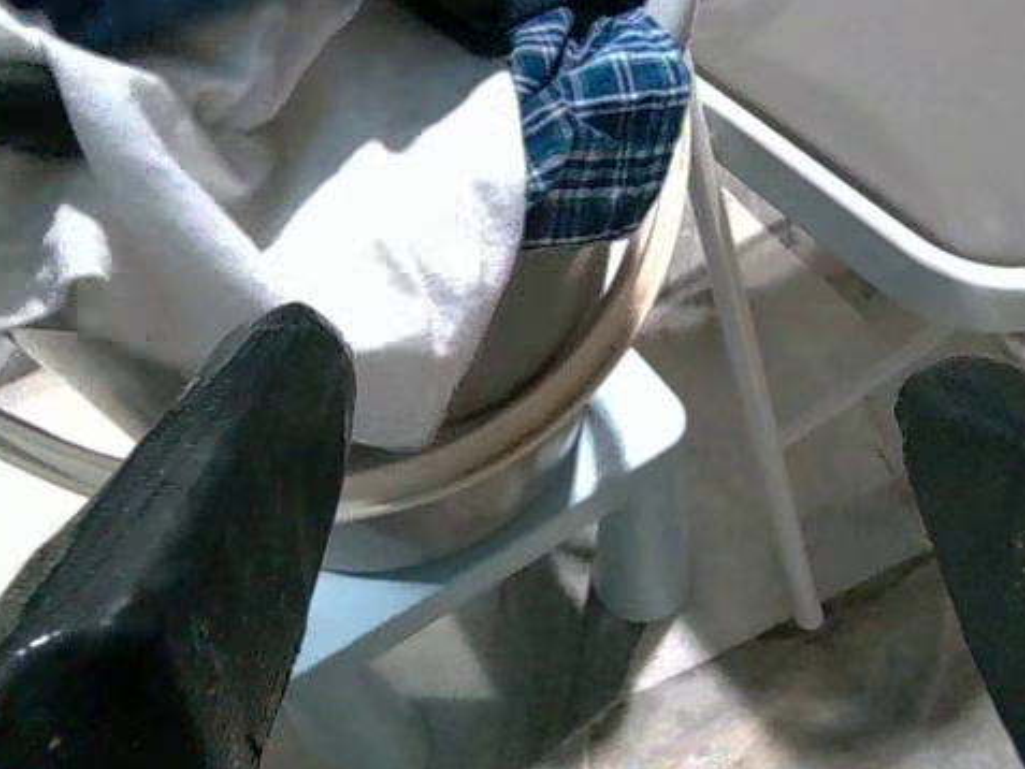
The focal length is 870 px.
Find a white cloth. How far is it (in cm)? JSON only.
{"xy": [308, 149], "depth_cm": 23.2}
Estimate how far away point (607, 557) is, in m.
0.717
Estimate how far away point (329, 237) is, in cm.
22.1
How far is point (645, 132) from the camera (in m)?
0.245
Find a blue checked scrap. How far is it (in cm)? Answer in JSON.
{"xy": [604, 95], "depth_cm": 24.2}
